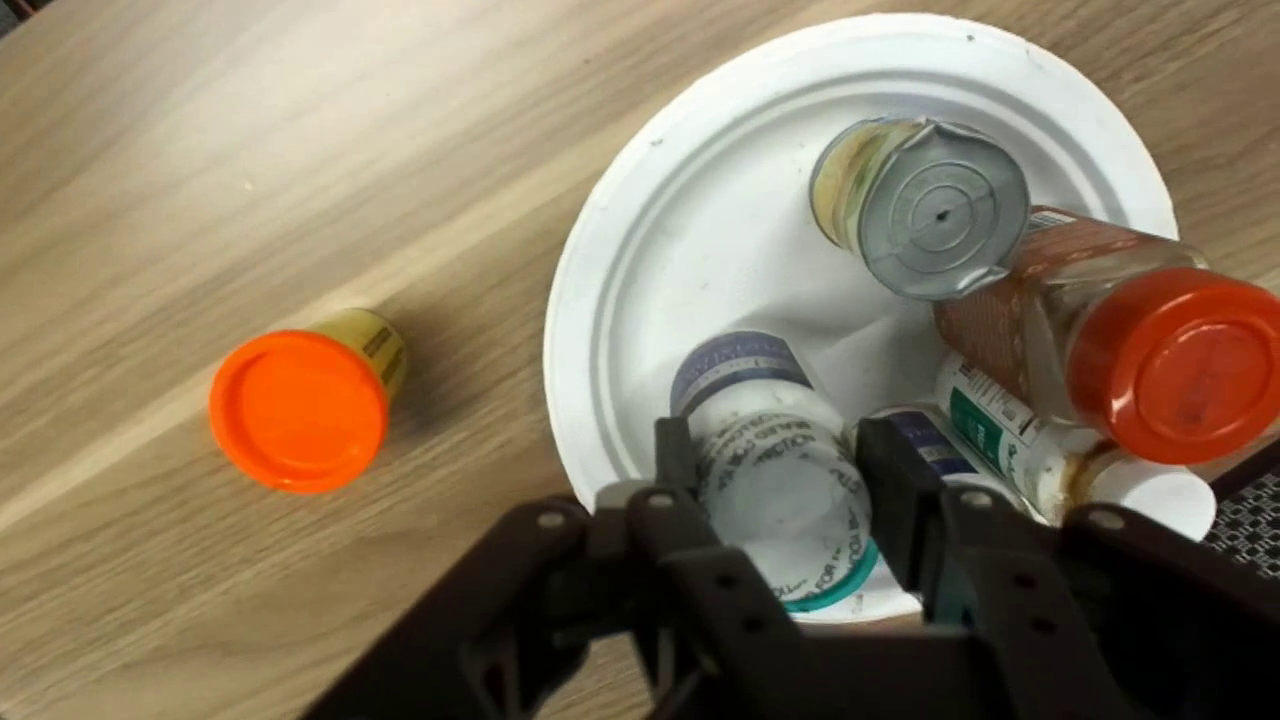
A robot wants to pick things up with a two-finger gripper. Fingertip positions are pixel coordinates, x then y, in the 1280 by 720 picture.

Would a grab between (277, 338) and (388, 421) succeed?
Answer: No

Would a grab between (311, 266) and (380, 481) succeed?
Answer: Yes

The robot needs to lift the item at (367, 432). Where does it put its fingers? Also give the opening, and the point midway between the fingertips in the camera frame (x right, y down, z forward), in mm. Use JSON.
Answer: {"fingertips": [[247, 301], [415, 454]], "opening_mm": 73, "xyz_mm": [-103, 5, 245]}

